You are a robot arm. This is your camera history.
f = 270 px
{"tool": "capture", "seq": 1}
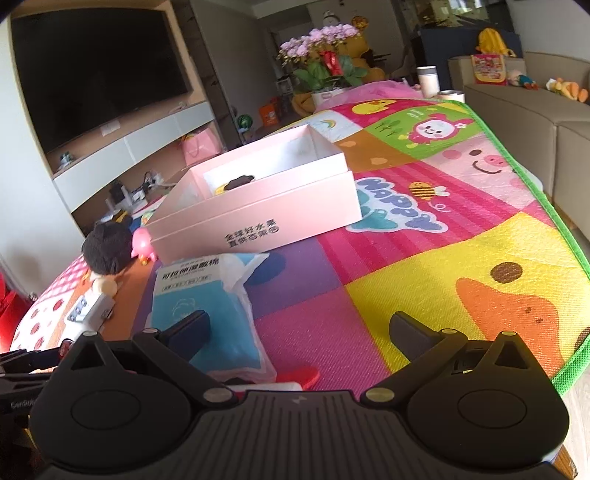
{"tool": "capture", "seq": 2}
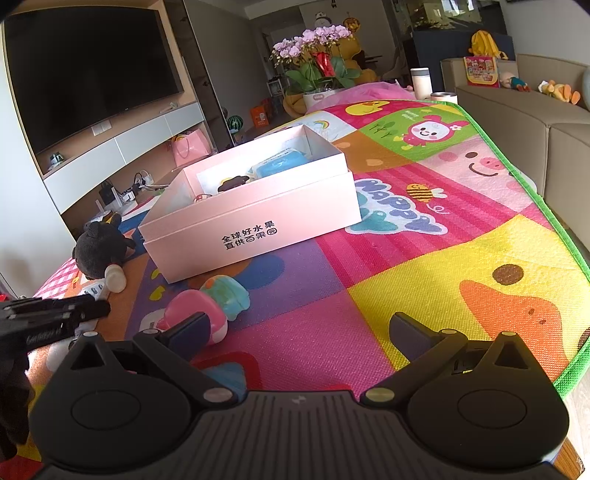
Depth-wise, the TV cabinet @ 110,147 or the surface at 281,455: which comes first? The surface at 281,455 is closer.
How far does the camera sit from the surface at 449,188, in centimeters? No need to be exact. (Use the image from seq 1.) Depth: 29 cm.
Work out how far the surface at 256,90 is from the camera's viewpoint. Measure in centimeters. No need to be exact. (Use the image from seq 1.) 399 cm, roughly.
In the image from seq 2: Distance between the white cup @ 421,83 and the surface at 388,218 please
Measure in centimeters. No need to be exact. Around 78 cm, point to point.
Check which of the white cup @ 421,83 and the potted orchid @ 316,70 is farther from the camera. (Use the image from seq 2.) Looks like the potted orchid.
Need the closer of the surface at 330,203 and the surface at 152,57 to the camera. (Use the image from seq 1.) That's the surface at 330,203.
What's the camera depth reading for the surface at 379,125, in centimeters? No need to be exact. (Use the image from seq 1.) About 50 cm from the camera.
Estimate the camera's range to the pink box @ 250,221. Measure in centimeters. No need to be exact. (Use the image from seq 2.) Roughly 23 cm from the viewpoint.
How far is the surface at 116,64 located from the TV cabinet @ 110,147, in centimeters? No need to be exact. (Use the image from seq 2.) Roughly 74 cm.
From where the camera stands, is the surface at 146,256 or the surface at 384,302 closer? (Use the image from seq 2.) The nearer one is the surface at 384,302.
